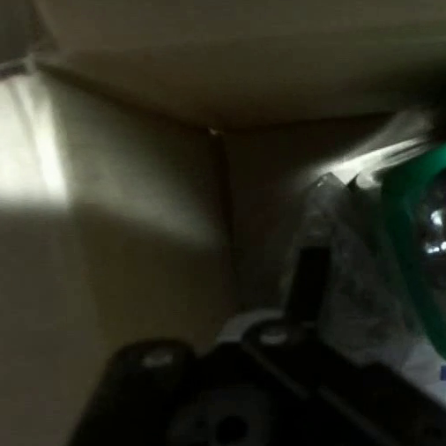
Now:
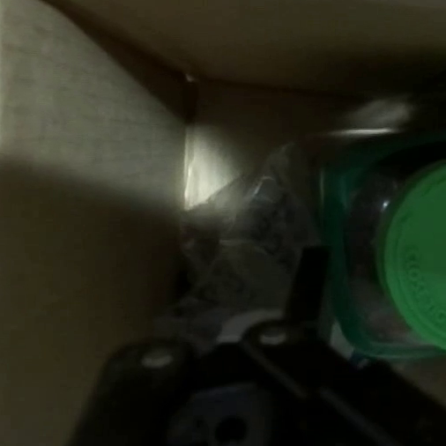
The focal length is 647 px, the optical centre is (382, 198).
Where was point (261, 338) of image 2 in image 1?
on the gripper
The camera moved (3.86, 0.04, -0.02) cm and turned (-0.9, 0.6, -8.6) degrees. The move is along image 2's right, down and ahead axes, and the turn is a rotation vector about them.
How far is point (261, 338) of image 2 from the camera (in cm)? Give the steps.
In image 1: it moves with the camera, so can't triangulate
Estimated depth ~ 11.3 cm
